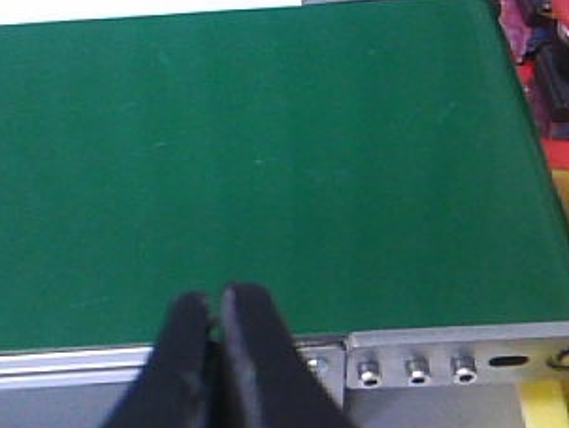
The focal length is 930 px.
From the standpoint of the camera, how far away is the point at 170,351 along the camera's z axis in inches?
3.78

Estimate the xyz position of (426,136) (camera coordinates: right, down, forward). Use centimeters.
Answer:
(5.0, -2.7, 33.1)

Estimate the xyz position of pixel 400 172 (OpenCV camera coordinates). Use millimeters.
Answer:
(40, -14, 322)

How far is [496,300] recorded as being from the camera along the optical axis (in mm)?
293

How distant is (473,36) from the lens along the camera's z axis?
36.1 cm

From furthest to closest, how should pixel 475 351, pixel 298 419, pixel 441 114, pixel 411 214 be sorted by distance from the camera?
1. pixel 441 114
2. pixel 411 214
3. pixel 475 351
4. pixel 298 419

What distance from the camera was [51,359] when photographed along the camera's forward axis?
0.934 ft

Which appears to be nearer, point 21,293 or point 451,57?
point 21,293

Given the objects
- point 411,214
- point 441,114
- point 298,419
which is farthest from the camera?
point 441,114

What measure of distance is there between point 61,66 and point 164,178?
0.071 metres

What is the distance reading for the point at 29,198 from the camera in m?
0.317

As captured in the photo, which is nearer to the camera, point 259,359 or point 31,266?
point 259,359

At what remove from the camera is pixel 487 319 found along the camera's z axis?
0.947 ft

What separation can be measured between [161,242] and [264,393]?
22.0 centimetres

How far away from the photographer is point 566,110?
38.1 centimetres

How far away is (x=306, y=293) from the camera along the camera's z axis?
0.967 feet

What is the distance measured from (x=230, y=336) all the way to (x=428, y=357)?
197 mm

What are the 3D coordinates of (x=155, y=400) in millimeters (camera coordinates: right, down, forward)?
(-12, 17, 87)

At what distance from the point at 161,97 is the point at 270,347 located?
256mm

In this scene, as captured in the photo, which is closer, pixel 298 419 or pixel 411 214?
pixel 298 419

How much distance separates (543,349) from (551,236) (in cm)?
3.8

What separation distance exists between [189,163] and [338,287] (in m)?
0.071

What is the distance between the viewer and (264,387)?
0.090m
